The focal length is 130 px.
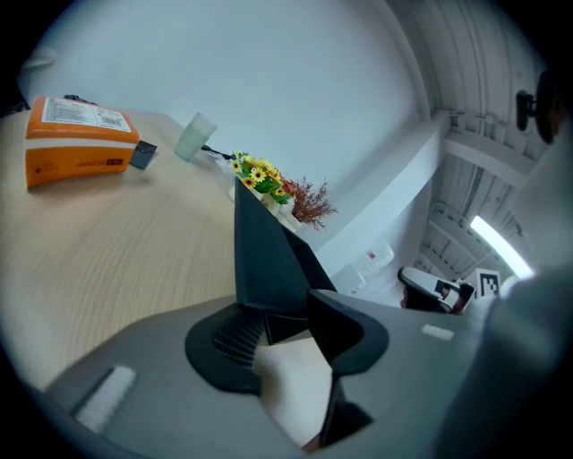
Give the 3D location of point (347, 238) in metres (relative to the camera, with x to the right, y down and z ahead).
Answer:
(0.555, 0.094, 1.160)

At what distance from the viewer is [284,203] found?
2.031 ft

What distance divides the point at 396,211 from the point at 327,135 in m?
1.065

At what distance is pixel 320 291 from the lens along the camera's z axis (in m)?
0.101

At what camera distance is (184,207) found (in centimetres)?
22.4

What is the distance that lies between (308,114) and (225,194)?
30.52 inches

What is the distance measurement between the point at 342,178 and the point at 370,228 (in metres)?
0.548

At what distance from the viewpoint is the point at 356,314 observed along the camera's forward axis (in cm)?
6.6

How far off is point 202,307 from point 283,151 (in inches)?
36.90

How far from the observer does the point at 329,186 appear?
1120 mm

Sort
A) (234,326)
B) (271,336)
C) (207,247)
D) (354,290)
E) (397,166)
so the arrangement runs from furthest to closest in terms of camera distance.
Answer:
(354,290)
(397,166)
(207,247)
(271,336)
(234,326)

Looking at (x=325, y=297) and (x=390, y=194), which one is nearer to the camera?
(x=325, y=297)

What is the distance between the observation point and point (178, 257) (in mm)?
152

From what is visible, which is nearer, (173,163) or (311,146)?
(173,163)

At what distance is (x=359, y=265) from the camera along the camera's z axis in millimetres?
1502

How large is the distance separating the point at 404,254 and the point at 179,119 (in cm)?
444.7

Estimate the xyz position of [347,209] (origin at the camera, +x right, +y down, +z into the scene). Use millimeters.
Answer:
(540, -162, 1125)

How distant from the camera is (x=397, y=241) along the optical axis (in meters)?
2.261

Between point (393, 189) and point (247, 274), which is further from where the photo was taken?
point (393, 189)

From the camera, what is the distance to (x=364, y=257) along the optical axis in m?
1.508

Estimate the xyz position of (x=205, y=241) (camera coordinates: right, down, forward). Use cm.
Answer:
(-14.1, 2.4, 21.4)

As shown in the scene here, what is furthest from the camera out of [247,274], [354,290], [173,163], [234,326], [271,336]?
[354,290]

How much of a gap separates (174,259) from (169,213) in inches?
3.52
